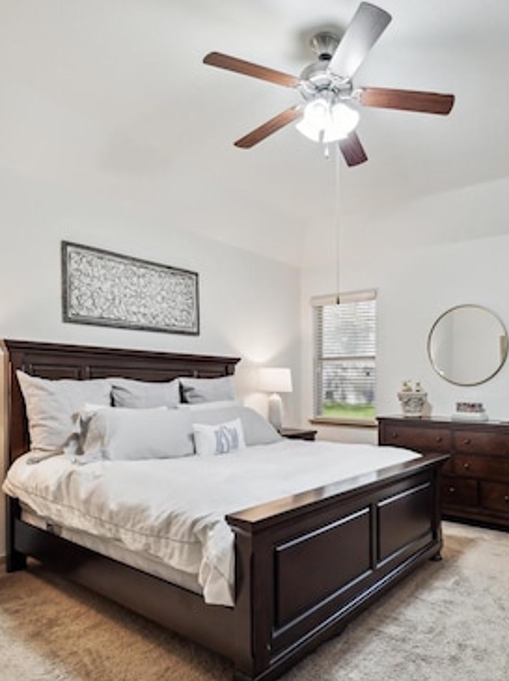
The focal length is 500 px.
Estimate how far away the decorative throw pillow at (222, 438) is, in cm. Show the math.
Edge pixels: (192, 440), (245, 436)
Physical size ≈ 35.3 cm
Size in the image = √((245 − 192)² + (440 − 436)²) = 53 px
Distance from the camera = focal length × physical size ÷ size in the image = 500 × 35.3 ÷ 53 = 333.0 cm
